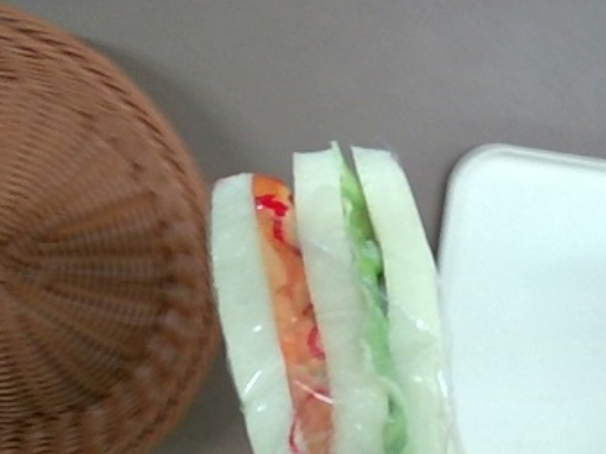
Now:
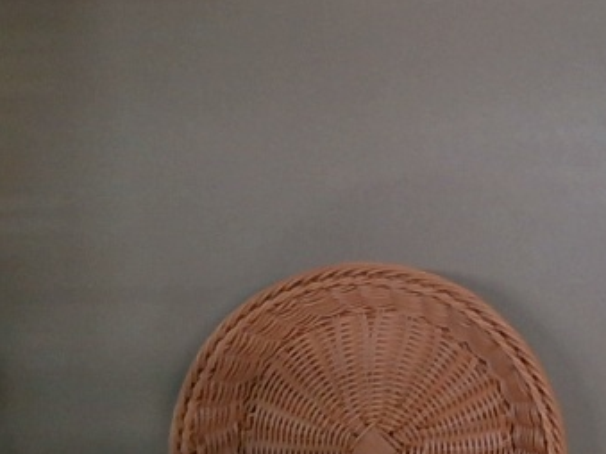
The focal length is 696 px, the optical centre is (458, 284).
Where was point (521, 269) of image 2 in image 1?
[202, 55]
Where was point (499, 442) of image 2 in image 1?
[150, 271]
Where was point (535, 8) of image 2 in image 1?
out of view
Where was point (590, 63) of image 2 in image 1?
out of view
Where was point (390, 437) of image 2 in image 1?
out of view
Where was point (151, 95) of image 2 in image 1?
out of view
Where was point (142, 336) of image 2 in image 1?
out of view
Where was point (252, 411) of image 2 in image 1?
out of view
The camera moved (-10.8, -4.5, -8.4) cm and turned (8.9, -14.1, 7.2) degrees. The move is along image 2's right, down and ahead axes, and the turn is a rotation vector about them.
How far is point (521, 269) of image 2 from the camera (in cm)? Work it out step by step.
Match in image 1: (202, 55)
Lens distortion: small
Without the rotation = (202, 55) rotated by (-8.9, 14.1, -7.2) degrees = (371, 200)
Disparity in x = 371 - 521 = -150 px
Pixels from centre = 371 - 458 = -87 px
Depth = (focal length * move right - pixels from centre * move ahead) / disparity = (696 * (-10.8) - (-87) * (-8.4)) / (-150) = (-7516.8 - 730.8) / (-150) = -8247.6 / (-150) = 55.0 cm
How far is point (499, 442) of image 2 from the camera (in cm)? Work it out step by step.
Match in image 1: (150, 271)
Lens distortion: small
Without the rotation = (150, 271) rotated by (-8.9, 14.1, -7.2) degrees = (343, 403)
Disparity in x = 343 - 499 = -156 px
Pixels from centre = 343 - 458 = -115 px
Depth = (focal length * move right - pixels from centre * move ahead) / disparity = (696 * (-10.8) - (-115) * (-8.4)) / (-156) = (-7516.8 - 966) / (-156) = -8482.8 / (-156) = 54.4 cm
